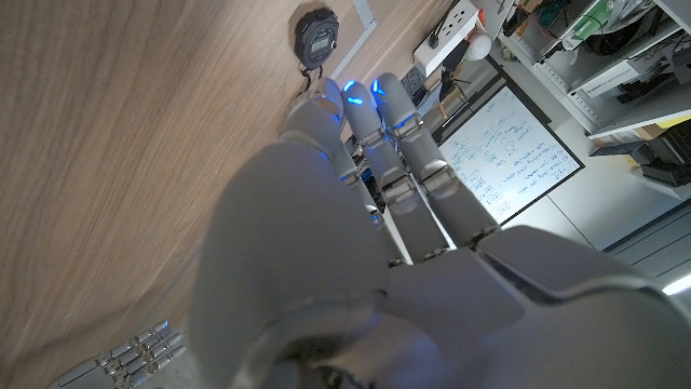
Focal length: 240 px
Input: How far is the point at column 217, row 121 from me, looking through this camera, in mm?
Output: 318 millimetres.
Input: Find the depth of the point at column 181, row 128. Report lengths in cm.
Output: 28.9 centimetres.
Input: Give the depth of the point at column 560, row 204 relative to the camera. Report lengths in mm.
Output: 1961 millimetres.
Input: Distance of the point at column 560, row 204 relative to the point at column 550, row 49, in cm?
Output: 110.1 centimetres.
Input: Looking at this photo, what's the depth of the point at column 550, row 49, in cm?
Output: 155.3 centimetres.
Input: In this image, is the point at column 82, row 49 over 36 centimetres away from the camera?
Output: Nope.
